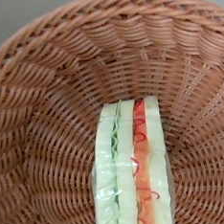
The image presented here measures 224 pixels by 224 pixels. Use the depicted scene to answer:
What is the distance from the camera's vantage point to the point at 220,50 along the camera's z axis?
270mm

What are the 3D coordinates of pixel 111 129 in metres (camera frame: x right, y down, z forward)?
(0.000, 0.013, 0.285)

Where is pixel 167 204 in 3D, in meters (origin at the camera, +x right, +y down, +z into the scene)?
(0.036, 0.062, 0.243)

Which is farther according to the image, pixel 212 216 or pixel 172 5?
pixel 212 216

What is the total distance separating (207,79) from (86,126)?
0.108 metres

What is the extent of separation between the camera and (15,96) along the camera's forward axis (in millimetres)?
307

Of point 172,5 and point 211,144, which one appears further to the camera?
point 211,144

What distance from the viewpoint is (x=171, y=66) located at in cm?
30.1

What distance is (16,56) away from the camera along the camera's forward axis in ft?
0.908

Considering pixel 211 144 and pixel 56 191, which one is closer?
pixel 211 144

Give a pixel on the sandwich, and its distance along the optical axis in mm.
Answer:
[134,209], 240 mm

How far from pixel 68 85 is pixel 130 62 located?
55 mm

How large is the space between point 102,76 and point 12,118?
3.12 inches

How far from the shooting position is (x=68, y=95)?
0.322 meters

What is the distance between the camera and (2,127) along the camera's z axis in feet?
1.036

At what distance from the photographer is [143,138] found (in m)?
0.274

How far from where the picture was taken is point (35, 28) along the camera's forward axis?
10.67 inches

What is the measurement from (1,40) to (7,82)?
5.7cm
